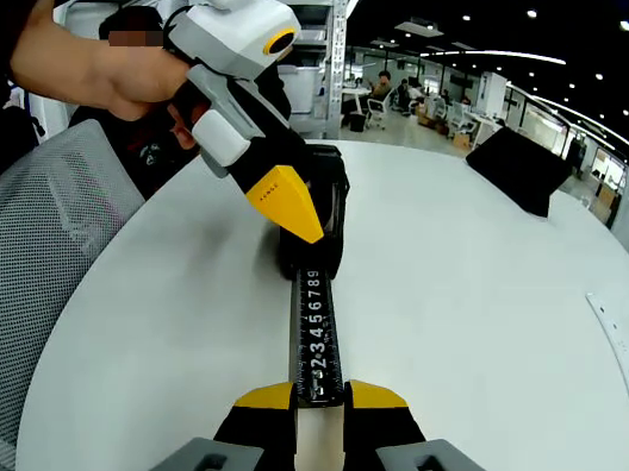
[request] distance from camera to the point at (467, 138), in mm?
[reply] 3630 millimeters
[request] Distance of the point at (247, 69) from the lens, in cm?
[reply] 14.7 centimeters
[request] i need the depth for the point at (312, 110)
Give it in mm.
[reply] 1161 millimeters
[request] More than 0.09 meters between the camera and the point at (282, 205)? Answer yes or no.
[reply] yes
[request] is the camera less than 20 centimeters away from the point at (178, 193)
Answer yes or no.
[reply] no
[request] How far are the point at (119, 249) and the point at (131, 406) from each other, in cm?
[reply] 18.6 centimeters
